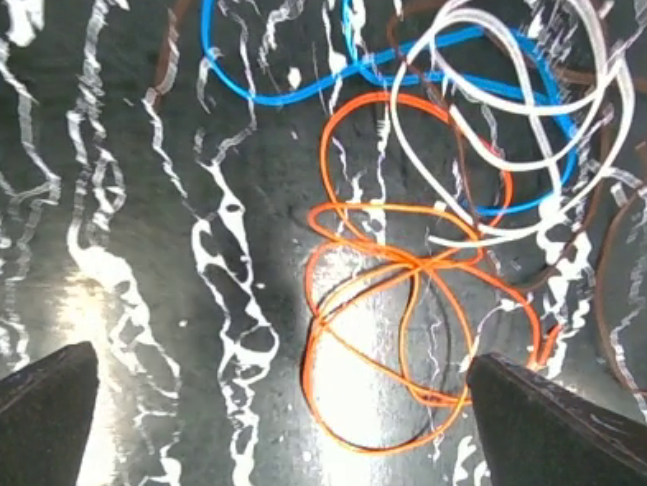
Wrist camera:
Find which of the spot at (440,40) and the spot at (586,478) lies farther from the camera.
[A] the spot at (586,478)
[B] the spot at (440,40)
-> B
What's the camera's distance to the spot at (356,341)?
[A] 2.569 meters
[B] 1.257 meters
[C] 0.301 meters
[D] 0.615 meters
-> C
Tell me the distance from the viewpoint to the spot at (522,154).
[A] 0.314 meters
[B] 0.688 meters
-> A
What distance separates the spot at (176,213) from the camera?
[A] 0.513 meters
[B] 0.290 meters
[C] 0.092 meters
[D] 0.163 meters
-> B
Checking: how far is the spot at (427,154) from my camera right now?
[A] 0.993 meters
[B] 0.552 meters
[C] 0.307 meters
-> C
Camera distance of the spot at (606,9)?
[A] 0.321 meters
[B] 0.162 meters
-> A
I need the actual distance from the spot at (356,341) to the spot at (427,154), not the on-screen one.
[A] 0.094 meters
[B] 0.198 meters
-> A
